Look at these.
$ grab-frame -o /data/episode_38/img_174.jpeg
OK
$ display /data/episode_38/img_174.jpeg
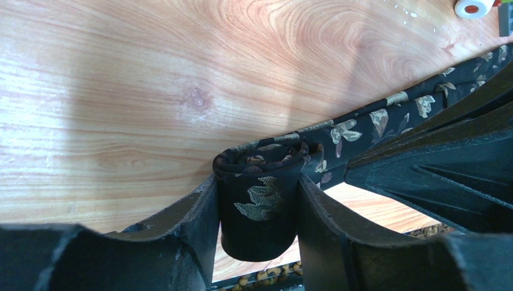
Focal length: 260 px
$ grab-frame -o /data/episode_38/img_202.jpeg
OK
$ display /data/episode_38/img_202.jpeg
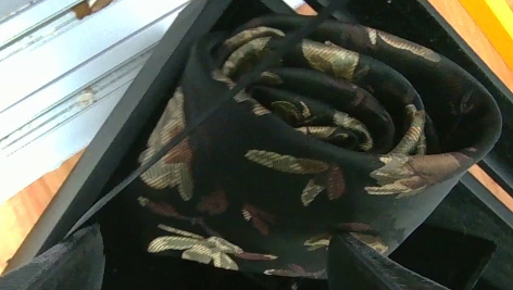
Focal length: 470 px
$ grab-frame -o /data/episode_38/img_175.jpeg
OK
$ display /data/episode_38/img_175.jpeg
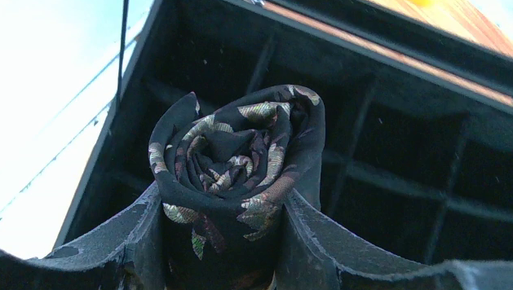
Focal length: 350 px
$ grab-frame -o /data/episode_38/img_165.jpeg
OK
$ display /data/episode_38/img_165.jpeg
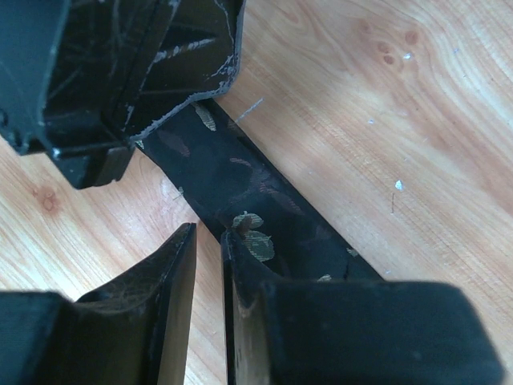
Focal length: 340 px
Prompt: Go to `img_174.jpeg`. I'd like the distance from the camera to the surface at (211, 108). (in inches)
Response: About 5.6 in

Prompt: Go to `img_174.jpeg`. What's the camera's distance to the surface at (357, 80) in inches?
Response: About 7.8 in

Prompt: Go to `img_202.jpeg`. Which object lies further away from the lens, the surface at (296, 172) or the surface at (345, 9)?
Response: The surface at (345, 9)

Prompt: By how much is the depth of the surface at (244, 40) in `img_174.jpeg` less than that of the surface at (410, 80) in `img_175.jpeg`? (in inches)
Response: 5.4 in

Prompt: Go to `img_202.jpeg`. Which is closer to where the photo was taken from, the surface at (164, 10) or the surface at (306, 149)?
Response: The surface at (306, 149)

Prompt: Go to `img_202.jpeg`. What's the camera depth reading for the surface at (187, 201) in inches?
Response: About 5.7 in

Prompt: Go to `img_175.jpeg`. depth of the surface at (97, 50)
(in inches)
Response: About 13.2 in

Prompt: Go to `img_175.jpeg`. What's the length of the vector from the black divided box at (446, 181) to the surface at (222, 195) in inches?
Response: About 9.1 in

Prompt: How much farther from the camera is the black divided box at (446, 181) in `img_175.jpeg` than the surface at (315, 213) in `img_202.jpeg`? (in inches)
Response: 6.0 in

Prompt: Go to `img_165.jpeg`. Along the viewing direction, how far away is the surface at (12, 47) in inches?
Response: About 1.9 in

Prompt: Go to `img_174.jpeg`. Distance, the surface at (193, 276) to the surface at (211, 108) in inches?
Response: About 3.4 in

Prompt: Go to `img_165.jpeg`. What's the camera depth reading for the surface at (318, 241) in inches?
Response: About 5.8 in

